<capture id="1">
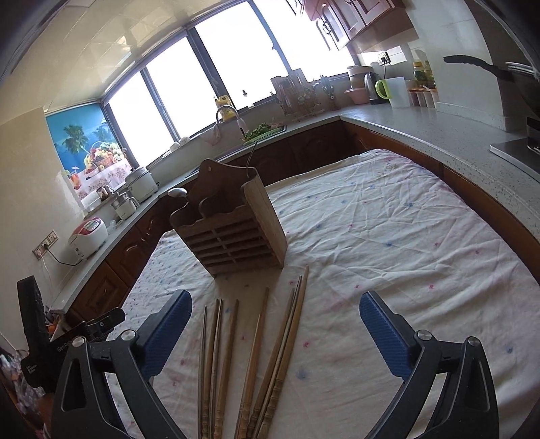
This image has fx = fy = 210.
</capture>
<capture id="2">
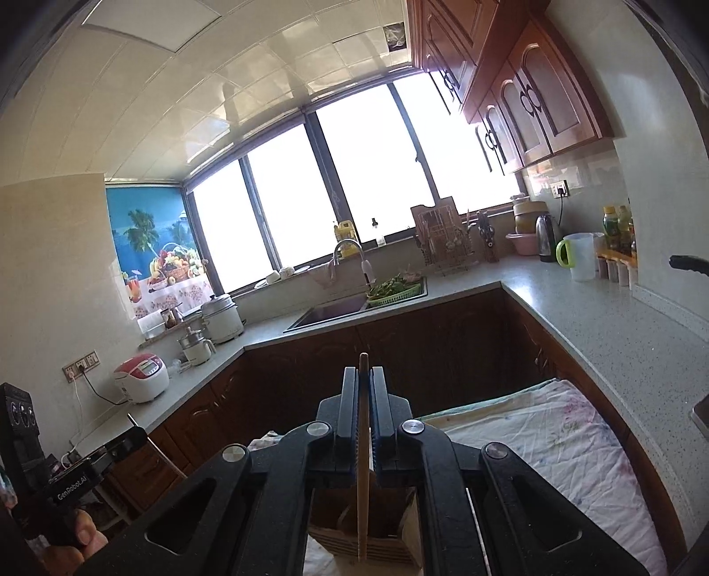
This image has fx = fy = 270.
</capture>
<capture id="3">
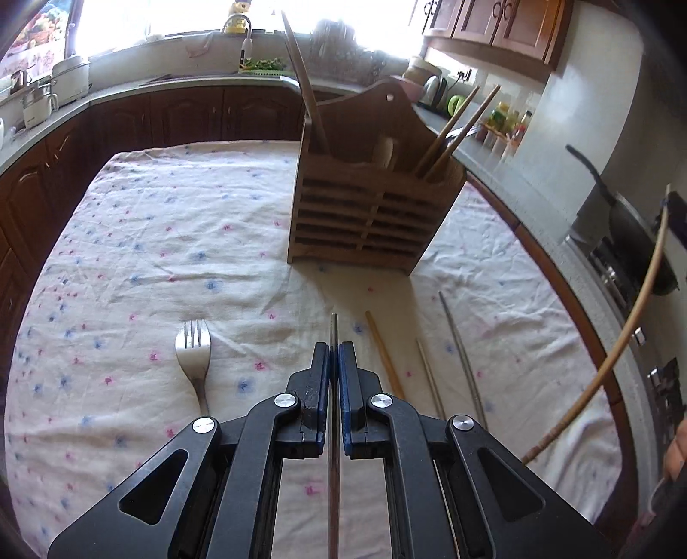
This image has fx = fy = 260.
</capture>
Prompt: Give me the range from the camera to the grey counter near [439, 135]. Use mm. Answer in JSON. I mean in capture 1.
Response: {"value_mm": 348}

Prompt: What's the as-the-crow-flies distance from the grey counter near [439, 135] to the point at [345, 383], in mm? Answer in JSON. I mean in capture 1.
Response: {"value_mm": 545}

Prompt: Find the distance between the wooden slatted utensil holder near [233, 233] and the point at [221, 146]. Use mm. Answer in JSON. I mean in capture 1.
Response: {"value_mm": 1680}

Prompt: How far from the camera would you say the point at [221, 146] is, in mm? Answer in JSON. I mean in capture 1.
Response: {"value_mm": 1724}

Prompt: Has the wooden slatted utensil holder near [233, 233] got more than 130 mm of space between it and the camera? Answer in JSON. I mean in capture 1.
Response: {"value": true}

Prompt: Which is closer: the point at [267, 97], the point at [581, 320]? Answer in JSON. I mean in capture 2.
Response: {"value": "point at [581, 320]"}

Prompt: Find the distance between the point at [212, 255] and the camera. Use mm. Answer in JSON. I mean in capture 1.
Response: {"value_mm": 330}

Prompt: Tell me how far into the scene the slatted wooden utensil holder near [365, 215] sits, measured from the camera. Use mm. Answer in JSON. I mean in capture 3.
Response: {"value_mm": 230}

